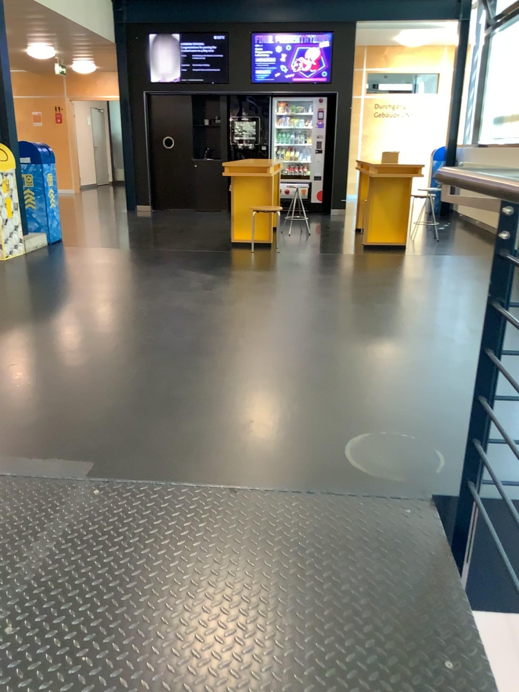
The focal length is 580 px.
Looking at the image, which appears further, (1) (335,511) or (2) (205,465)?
(2) (205,465)

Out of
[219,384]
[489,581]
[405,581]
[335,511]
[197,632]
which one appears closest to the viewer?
[197,632]

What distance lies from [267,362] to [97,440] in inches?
42.1

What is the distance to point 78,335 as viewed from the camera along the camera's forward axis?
11.0ft

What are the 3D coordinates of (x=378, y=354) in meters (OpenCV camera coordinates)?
(0.64, 0.08, 3.08)

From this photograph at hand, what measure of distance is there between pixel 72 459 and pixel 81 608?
2.38ft

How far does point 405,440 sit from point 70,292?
3008mm

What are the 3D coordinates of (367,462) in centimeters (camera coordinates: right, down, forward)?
(39, 44, 203)

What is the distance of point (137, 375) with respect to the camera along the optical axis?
2764 mm

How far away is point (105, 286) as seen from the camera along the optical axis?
4.47 meters

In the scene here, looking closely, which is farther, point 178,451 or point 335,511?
point 178,451

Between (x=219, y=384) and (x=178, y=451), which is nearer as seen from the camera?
(x=178, y=451)

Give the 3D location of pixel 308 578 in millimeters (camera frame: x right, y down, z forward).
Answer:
(127, 612, 1466)

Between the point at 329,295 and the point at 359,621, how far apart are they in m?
3.12

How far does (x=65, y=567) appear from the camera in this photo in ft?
4.91

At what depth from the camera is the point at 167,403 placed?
248 cm

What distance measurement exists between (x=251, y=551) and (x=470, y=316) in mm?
2636

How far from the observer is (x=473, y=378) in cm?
162

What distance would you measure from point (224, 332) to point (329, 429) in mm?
1310

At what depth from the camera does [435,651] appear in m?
1.25

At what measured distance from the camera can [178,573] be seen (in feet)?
4.87

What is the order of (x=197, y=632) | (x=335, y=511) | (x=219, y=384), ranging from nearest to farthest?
1. (x=197, y=632)
2. (x=335, y=511)
3. (x=219, y=384)

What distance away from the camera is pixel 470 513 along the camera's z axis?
1.67m
